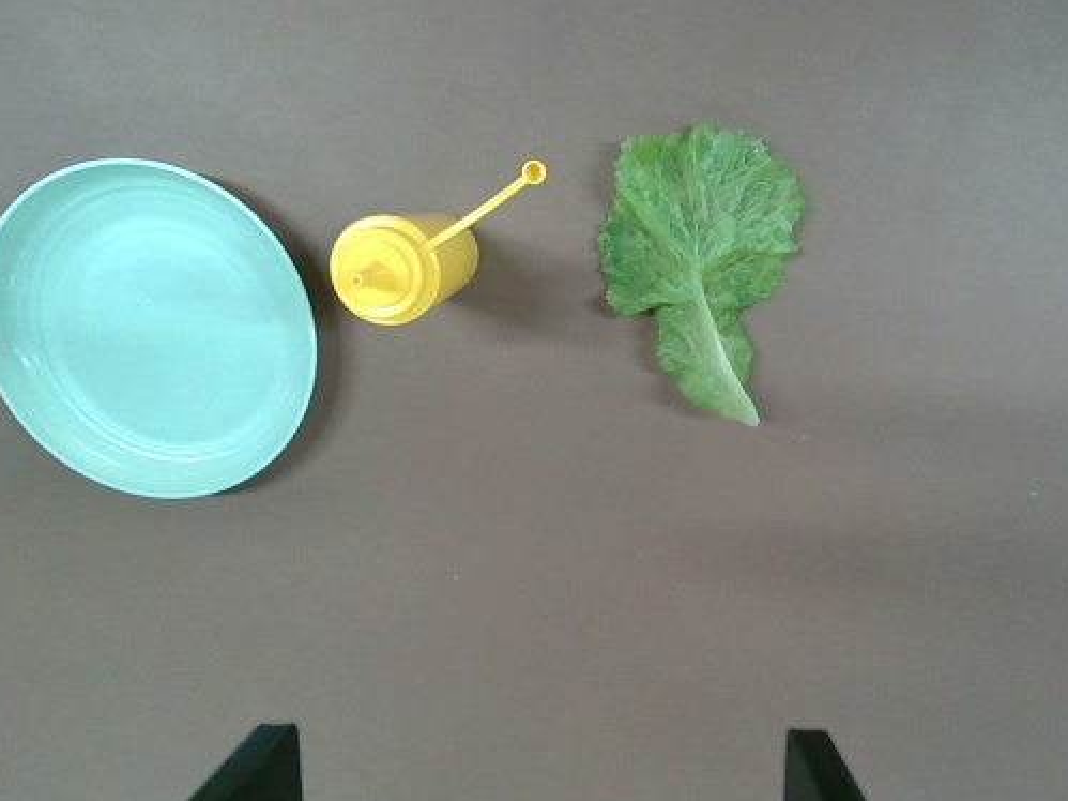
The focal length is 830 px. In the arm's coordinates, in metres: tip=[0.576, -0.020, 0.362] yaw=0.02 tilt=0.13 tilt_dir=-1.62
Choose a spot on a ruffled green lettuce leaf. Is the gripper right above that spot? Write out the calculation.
Ruffled green lettuce leaf: at (700, 251)
Going straight down, the gripper lands at: (586, 402)
Gap right in the picture ≈ 0.068 m
Gap up in the picture ≈ 0.091 m
Picture right, in the arm's axes = (cos(yaw), sin(yaw)) = (cos(0.02), sin(0.02)) = (1.000, 0.020)
Picture up, in the arm's axes = (-sin(yaw), cos(yaw)) = (-0.020, 1.000)
Move = gap right × picture right + gap up × picture up = 0.068 × (1.000, 0.020) + 0.091 × (-0.020, 1.000) = (0.066, 0.092) m
Target = tip + move = (0.576, -0.020) + (0.066, 0.092) = (0.642, 0.072) m
Distance to move = √(0.066² + 0.092²) = 0.113 m
Lined up (within 0.02 m)? 0.113 ≥ 0.02, so no
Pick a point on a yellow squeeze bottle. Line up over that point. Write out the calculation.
Yellow squeeze bottle: at (403, 268)
Going straight down, the gripper lands at: (586, 402)
Gap right in the picture ≈ -0.071 m
Gap up in the picture ≈ 0.087 m
Picture right, in the arm's axes = (cos(yaw), sin(yaw)) = (cos(0.02), sin(0.02)) = (1.000, 0.020)
Picture up, in the arm's axes = (-sin(yaw), cos(yaw)) = (-0.020, 1.000)
Move = gap right × picture right + gap up × picture up = -0.071 × (1.000, 0.020) + 0.087 × (-0.020, 1.000) = (-0.073, 0.086) m
Target = tip + move = (0.576, -0.020) + (-0.073, 0.086) = (0.503, 0.066) m
Distance to move = √((-0.073)² + 0.086²) = 0.113 m
Lined up before the move (within 0.02 m)? 0.113 ≥ 0.02, so no
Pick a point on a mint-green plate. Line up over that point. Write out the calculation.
Mint-green plate: at (146, 330)
Going straight down, the gripper lands at: (586, 402)
Gap right in the picture ≈ -0.263 m
Gap up in the picture ≈ 0.049 m
Picture right, in the arm's axes = (cos(yaw), sin(yaw)) = (cos(0.02), sin(0.02)) = (1.000, 0.020)
Picture up, in the arm's axes = (-sin(yaw), cos(yaw)) = (-0.020, 1.000)
Move = gap right × picture right + gap up × picture up = -0.263 × (1.000, 0.020) + 0.049 × (-0.020, 1.000) = (-0.264, 0.044) m
Target = tip + move = (0.576, -0.020) + (-0.264, 0.044) = (0.312, 0.024) m
Distance to move = √((-0.264)² + 0.044²) = 0.268 m
Lined up before the move (within 0.02 m)? 0.268 ≥ 0.02, so no
